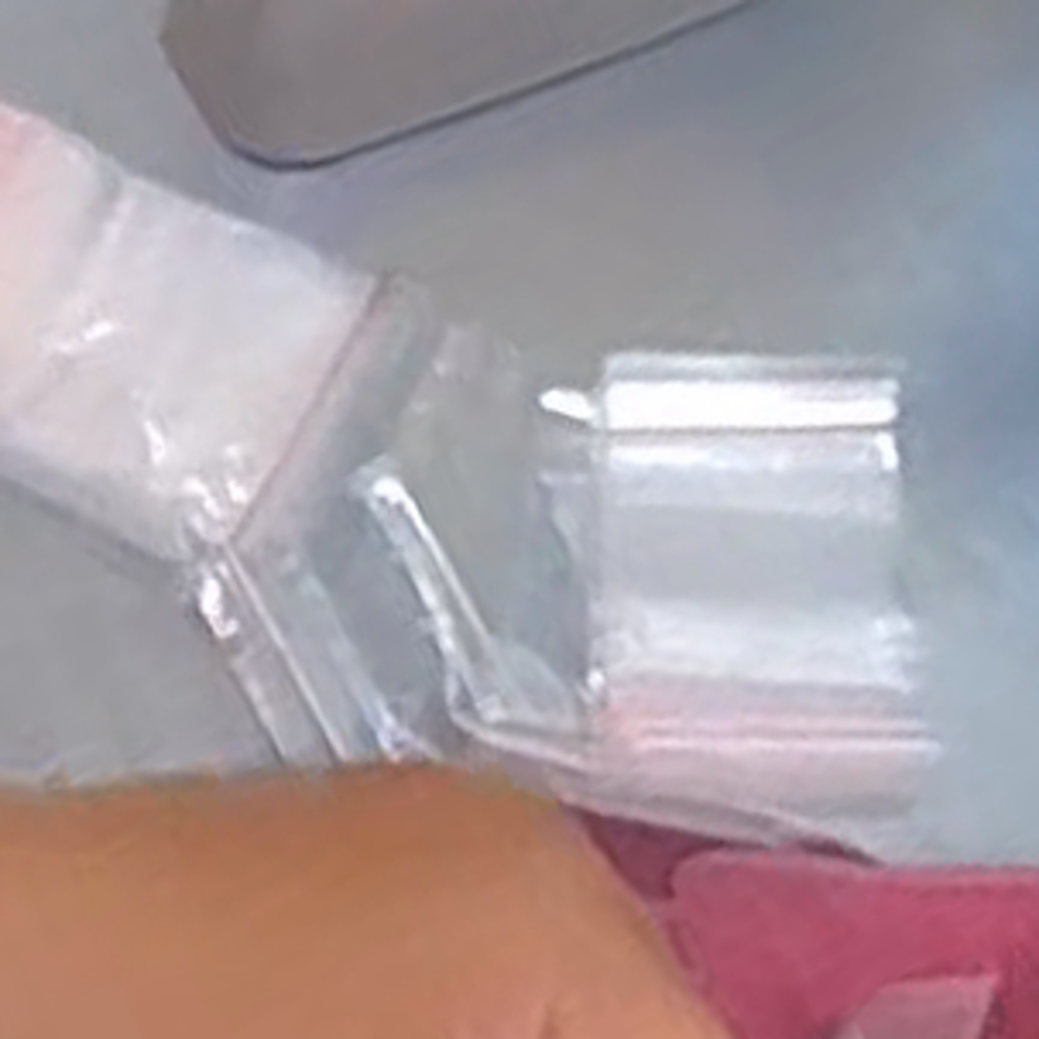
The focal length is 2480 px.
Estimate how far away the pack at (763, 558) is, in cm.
57.3
